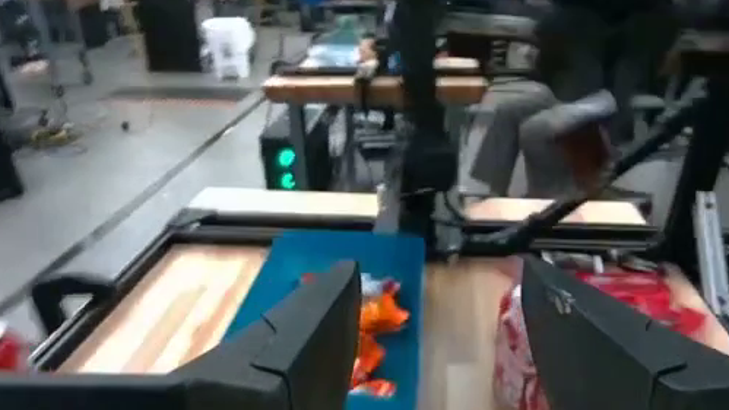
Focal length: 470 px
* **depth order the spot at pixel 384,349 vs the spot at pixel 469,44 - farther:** the spot at pixel 384,349
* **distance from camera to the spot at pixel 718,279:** 54.3 cm
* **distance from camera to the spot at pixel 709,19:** 23.5 cm
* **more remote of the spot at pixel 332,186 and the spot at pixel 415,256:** the spot at pixel 332,186
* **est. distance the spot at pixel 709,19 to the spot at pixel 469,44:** 13.0 cm
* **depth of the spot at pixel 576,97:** 24.0 cm
